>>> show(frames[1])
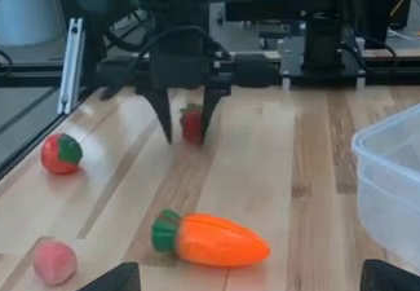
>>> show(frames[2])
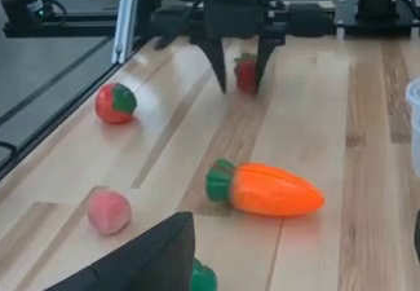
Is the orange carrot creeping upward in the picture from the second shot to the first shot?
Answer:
no
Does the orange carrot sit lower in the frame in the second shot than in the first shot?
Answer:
no
